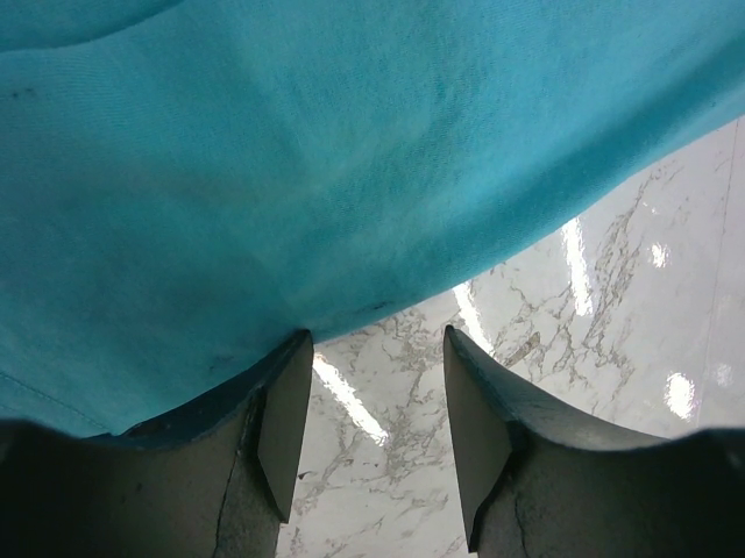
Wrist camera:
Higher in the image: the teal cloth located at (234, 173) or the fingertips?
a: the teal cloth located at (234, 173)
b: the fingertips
a
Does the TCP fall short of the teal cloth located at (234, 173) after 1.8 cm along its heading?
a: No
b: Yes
a
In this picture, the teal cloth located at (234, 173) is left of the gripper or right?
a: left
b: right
a
